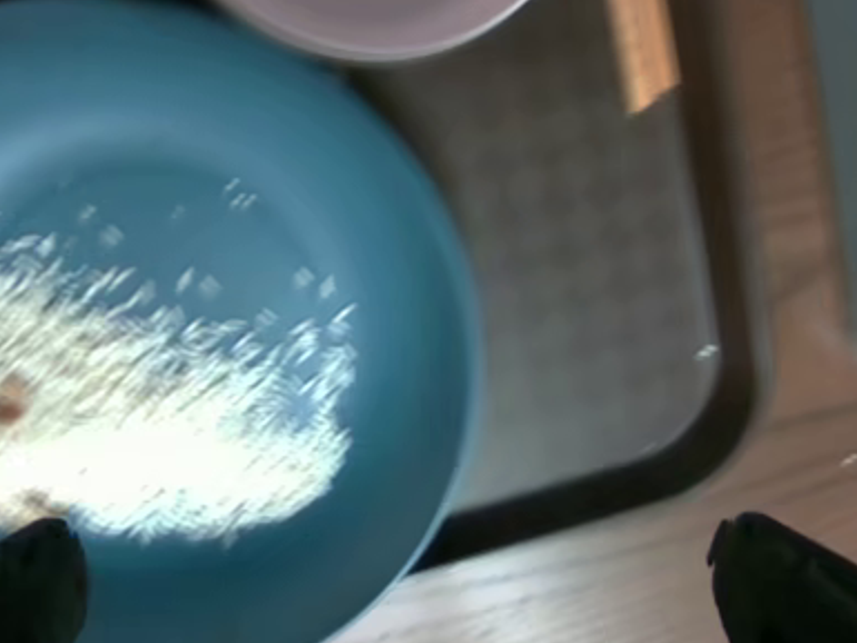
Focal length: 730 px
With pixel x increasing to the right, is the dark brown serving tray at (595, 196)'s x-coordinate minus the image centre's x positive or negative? positive
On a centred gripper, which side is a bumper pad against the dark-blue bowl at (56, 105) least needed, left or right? right
